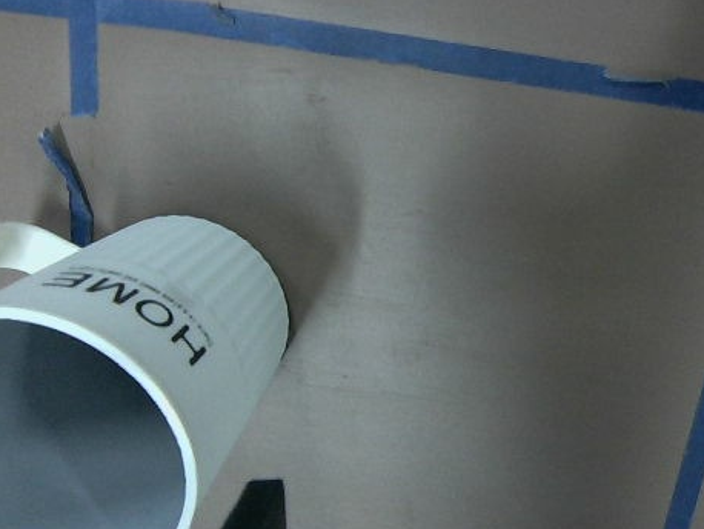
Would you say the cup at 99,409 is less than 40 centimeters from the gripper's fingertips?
yes
